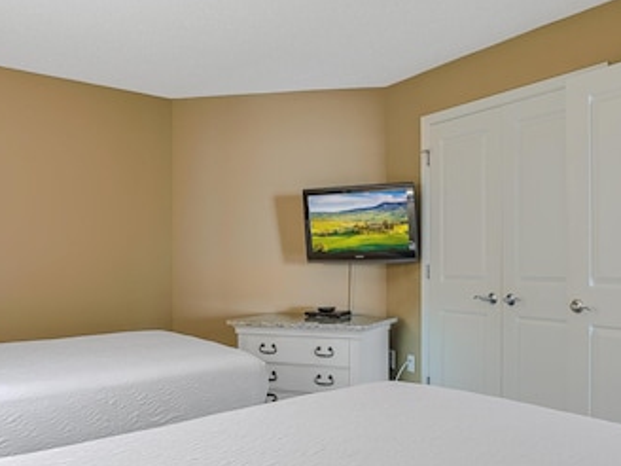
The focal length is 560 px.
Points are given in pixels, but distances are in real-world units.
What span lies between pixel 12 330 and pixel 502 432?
3.38m

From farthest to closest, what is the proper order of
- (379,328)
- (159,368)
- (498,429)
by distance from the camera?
(379,328) > (159,368) > (498,429)

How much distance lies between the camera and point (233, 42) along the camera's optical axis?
3.31 metres

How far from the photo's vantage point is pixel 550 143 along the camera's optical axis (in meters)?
2.90

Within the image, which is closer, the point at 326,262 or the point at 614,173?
the point at 614,173

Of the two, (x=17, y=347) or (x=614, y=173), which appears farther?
(x=17, y=347)

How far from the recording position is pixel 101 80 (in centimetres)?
404

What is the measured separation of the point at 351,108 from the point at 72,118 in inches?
75.0

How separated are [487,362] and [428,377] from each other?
506 mm

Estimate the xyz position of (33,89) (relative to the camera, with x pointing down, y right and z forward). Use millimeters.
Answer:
(-900, -1744, 3852)

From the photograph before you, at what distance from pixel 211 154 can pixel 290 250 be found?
3.19ft

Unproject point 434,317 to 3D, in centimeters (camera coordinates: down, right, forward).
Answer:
(56, 84, 364)

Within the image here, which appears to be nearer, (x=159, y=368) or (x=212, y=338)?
(x=159, y=368)

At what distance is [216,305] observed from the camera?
4392 millimetres

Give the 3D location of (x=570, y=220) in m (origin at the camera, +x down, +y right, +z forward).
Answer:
(-0.06, 1.27, 2.62)

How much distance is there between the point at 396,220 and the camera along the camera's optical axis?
12.3ft

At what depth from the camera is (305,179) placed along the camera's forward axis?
4258 millimetres

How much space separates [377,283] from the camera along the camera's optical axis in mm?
4110

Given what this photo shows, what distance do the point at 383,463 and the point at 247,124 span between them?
3552mm

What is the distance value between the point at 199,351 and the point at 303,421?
55.1 inches

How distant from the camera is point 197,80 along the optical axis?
4040mm

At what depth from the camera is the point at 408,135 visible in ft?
12.9

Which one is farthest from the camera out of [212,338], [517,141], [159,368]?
[212,338]
